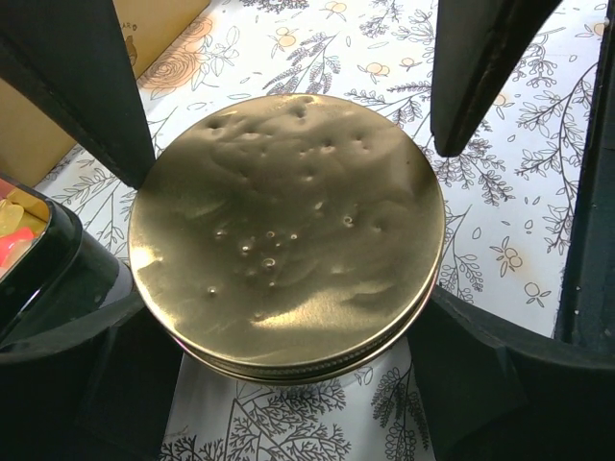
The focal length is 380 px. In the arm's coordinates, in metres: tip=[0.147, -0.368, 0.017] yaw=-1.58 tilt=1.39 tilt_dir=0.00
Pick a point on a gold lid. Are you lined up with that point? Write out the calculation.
Gold lid: pixel (286, 234)
Going straight down, the gripper lands at: (296, 279)
Error right in the image ~ 0.001 m
Error up in the image ~ -0.013 m (measured in the arm's xy plane; from this camera angle, the point appears above the landing spot)
Image right, in the arm's axes = (cos(yaw), sin(yaw)) = (cos(-1.58), sin(-1.58)) = (-0.009, -1.000)
Image up, in the arm's axes = (-sin(yaw), cos(yaw)) = (1.000, -0.009)
Move = error right * image right + error up * image up = 0.001 * (-0.009, -1.000) + (-0.013) * (1.000, -0.009) = (-0.013, -0.001) m
Target = tip + move = (0.147, -0.368) + (-0.013, -0.001) = (0.134, -0.369) m
Distance to move = sqrt((-0.013)**2 + (-0.001)**2) = 0.013 m
Lined up (within 0.02 m)? 0.013 < 0.02, so yes
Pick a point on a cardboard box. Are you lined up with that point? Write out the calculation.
Cardboard box: pixel (33, 143)
Going straight down, the gripper lands at: (296, 279)
Error right in the image ~ -0.130 m
Error up in the image ~ 0.070 m
Image right, in the arm's axes = (cos(yaw), sin(yaw)) = (cos(-1.58), sin(-1.58)) = (-0.009, -1.000)
Image up, in the arm's axes = (-sin(yaw), cos(yaw)) = (1.000, -0.009)
Move = error right * image right + error up * image up = -0.130 * (-0.009, -1.000) + 0.070 * (1.000, -0.009) = (0.071, 0.129) m
Target = tip + move = (0.147, -0.368) + (0.071, 0.129) = (0.218, -0.239) m
Distance to move = sqrt(0.071**2 + 0.129**2) = 0.147 m
Lined up (within 0.02 m)? 0.147 >= 0.02, so no
